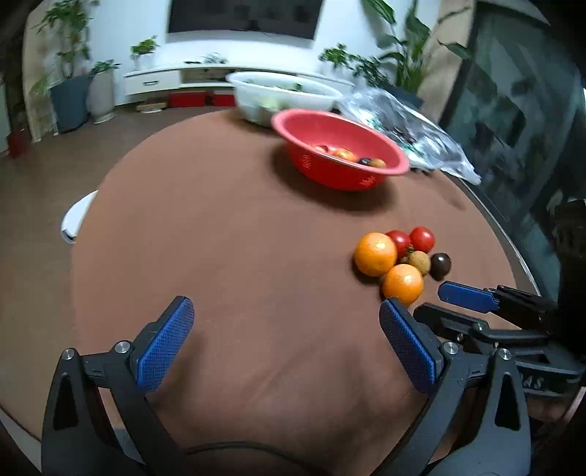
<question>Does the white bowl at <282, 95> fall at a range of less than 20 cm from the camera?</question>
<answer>No.</answer>
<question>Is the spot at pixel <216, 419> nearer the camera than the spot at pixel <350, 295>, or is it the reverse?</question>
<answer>The spot at pixel <216, 419> is closer.</answer>
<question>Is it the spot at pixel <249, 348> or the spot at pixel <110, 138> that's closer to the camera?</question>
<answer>I'd say the spot at pixel <249, 348>.</answer>
